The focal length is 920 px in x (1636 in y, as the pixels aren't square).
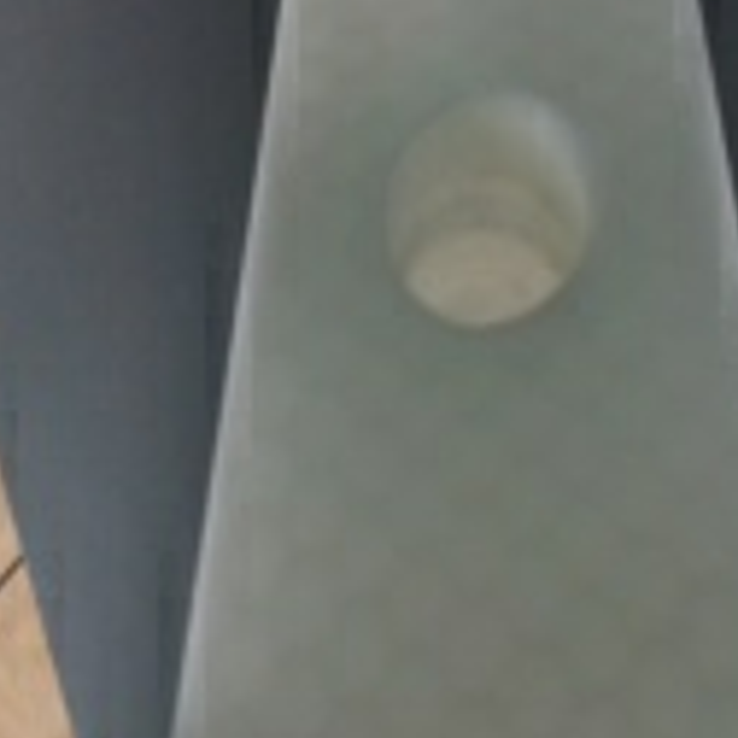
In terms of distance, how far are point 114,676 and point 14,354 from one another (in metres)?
0.117

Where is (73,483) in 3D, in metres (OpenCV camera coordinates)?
(-0.109, 0.024, 0.354)

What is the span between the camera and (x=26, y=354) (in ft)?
1.071

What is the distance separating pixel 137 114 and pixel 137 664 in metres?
0.184

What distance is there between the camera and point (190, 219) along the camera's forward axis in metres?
0.272

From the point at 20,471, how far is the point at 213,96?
15.7cm

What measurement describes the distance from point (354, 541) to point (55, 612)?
1.158 ft

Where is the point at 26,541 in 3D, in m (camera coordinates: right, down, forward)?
(-0.136, 0.039, 0.382)

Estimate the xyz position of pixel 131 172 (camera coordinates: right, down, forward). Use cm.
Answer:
(-6.7, -3.1, 27.1)

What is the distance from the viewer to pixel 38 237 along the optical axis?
0.973 feet

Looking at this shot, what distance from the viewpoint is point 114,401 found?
32.3cm

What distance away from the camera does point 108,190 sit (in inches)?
10.90

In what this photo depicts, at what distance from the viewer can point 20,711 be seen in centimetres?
183.8

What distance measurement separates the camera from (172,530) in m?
0.349

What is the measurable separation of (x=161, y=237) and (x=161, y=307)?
19mm

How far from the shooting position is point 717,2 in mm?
191

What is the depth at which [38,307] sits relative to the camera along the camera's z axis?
0.313m

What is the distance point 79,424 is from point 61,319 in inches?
1.23
